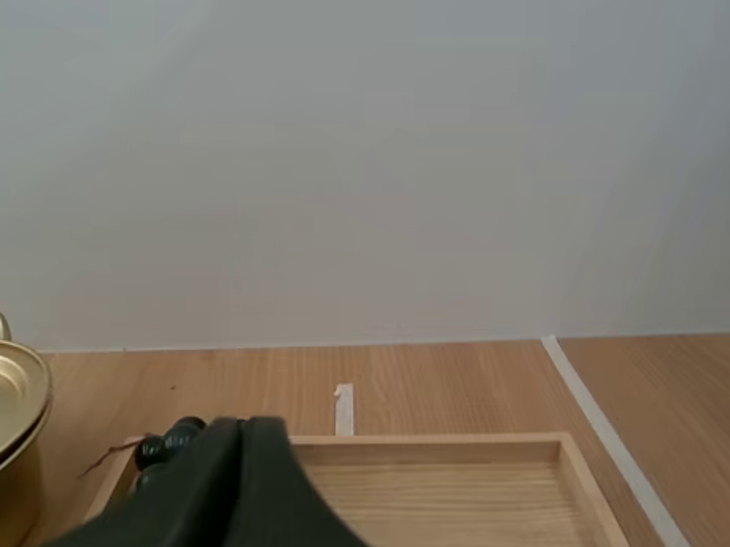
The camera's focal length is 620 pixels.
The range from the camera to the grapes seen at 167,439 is 11.2 inches.
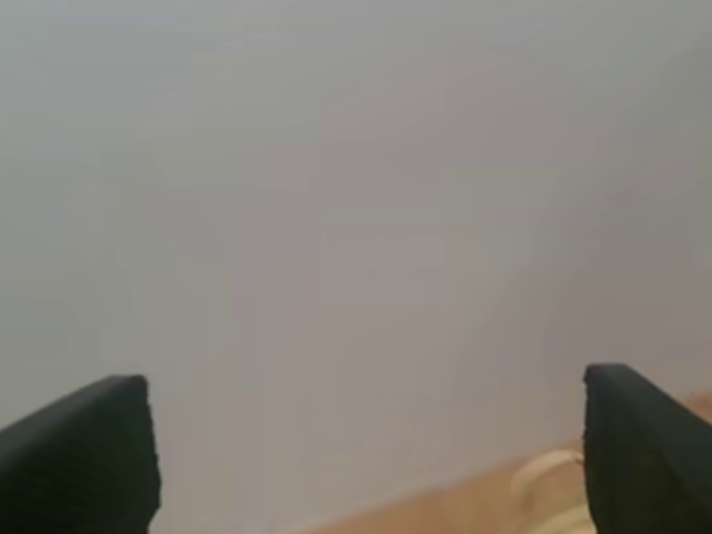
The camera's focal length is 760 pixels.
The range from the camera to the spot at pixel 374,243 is 18.5 inches.
